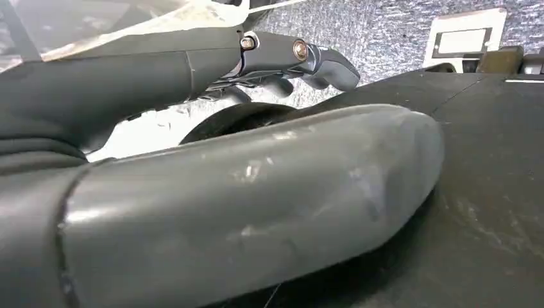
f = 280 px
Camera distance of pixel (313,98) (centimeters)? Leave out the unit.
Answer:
100.4
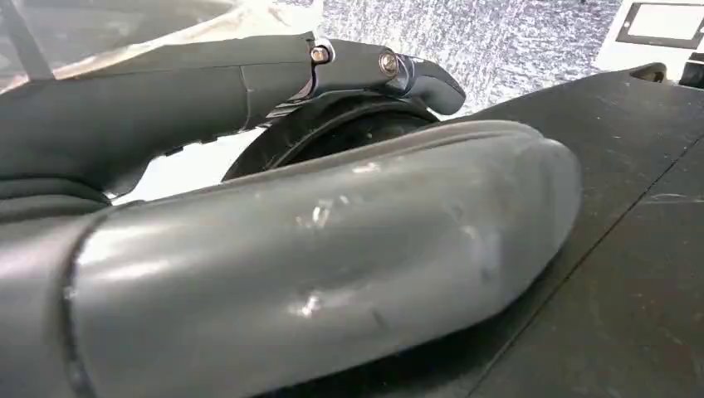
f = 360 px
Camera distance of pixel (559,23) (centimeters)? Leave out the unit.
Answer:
68.9
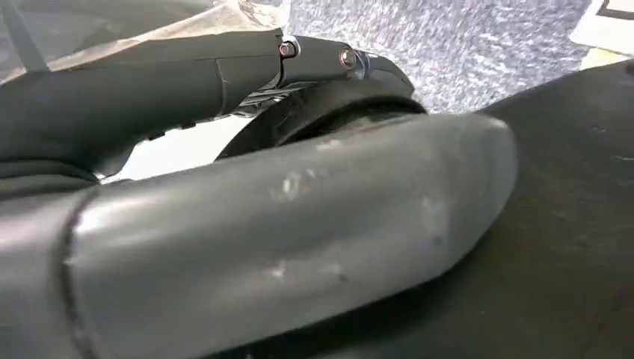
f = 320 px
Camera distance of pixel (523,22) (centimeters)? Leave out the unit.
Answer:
65.1
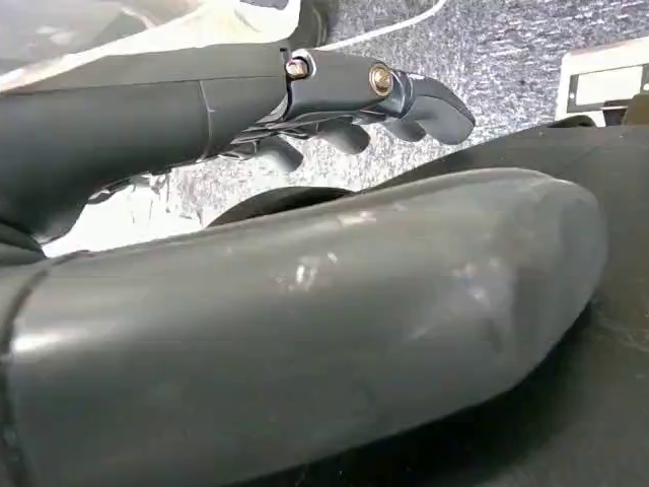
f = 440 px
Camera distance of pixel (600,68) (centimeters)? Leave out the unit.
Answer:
65.3
